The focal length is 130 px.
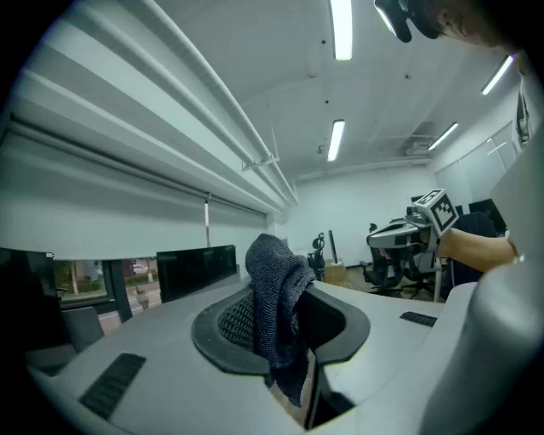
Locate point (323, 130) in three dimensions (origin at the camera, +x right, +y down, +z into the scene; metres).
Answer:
(1.008, -1.817, 2.309)

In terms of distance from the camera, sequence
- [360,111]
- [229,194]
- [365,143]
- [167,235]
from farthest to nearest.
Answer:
[365,143], [360,111], [229,194], [167,235]

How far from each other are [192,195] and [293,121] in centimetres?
216.1

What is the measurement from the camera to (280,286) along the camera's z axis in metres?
0.08

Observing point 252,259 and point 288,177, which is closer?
point 252,259

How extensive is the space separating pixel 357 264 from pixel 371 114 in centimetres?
362.9

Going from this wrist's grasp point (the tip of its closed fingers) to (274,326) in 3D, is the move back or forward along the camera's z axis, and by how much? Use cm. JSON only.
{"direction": "back", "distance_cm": 3.7}

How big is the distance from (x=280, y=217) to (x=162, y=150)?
317.4 cm

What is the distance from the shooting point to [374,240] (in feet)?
0.74

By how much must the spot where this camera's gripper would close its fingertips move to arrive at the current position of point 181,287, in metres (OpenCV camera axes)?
(-0.481, 0.305, 0.406)

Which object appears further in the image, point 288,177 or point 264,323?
point 288,177

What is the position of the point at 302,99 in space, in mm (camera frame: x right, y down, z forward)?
(432, -1888, 1623)

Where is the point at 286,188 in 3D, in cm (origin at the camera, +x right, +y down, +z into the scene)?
(20.1, -49.7, 218.4)

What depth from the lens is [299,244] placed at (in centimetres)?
358.6

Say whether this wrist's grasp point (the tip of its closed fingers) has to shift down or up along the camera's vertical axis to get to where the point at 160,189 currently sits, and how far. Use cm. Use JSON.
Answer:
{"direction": "up", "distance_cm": 27.5}

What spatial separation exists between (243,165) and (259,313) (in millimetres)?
1514

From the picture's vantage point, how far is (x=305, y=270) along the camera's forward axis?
8.7cm

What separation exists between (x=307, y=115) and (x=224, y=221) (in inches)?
90.10

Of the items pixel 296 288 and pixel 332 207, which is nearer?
pixel 296 288

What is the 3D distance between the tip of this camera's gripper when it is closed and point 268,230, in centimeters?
287.0

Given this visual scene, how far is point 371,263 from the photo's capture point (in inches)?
115.84

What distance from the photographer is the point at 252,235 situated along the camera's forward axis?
225.6 centimetres

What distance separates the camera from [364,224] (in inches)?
123.89

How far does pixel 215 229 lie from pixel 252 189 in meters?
0.91

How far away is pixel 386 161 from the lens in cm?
289.4

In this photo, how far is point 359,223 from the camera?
10.472 ft

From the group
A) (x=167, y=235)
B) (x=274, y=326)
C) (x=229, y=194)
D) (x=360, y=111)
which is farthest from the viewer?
(x=360, y=111)
